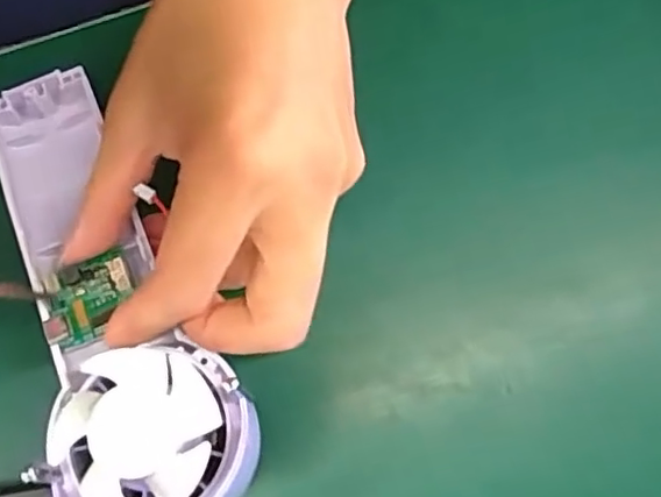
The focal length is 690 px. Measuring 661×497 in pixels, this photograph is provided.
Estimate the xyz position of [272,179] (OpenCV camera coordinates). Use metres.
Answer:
(-0.015, -0.018, 0.181)

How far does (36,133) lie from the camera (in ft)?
0.864

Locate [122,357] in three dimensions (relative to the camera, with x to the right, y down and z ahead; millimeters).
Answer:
(-63, 33, 207)

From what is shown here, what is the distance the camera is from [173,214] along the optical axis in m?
0.187

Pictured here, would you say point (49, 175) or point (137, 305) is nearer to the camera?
point (137, 305)

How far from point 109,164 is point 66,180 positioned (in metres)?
0.060

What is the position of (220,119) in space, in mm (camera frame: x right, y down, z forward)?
(-29, -34, 179)

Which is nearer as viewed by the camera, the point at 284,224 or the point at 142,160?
the point at 284,224

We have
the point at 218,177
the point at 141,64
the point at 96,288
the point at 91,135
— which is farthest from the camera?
the point at 91,135

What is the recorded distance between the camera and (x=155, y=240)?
0.238 meters

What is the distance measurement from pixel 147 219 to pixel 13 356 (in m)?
0.116

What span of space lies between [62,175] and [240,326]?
11.4 centimetres

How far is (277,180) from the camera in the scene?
0.598 feet

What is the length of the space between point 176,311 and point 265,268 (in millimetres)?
29

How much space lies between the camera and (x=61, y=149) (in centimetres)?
26.6

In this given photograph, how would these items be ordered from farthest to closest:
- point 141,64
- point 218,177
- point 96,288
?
point 96,288, point 141,64, point 218,177

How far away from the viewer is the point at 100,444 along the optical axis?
0.199 meters

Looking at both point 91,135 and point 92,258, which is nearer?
point 92,258

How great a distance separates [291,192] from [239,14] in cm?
5.3

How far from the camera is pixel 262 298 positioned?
7.87 inches

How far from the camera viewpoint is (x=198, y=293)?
0.195 metres

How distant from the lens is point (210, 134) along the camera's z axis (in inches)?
7.10

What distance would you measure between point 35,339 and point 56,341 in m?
0.093
